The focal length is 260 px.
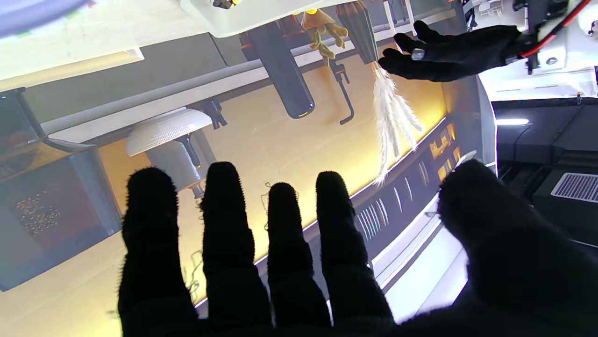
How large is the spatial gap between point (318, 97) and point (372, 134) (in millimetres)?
209

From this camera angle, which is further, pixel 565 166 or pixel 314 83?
pixel 565 166

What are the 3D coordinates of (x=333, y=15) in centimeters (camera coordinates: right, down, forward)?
(10.6, -41.4, 69.3)

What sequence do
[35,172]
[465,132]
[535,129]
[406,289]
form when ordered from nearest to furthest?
[35,172], [406,289], [465,132], [535,129]

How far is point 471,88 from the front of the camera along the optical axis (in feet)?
3.441

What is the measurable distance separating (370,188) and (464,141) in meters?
0.647

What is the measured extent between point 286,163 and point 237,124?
13.9cm

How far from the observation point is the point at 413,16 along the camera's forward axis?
3.036ft

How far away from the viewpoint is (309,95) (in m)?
0.623

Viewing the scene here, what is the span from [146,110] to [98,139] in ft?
0.279

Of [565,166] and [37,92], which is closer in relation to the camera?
[37,92]

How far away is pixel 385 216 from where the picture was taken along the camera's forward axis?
75.7 cm

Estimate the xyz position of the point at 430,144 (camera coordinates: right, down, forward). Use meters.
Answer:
(0.486, -0.083, 0.916)

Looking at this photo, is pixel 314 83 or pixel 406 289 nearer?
pixel 314 83

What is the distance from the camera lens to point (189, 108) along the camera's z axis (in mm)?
477

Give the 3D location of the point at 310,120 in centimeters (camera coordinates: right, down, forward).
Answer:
(3.8, -11.4, 62.0)

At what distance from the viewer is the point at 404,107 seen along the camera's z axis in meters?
0.839

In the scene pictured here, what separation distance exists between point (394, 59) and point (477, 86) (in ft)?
2.943

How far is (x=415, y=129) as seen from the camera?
2.834 feet

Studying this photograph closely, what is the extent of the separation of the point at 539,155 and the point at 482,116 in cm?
332.5

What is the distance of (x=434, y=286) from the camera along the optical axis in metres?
0.883

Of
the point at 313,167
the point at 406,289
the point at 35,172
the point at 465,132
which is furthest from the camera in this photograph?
the point at 465,132

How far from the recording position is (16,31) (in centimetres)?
12.2
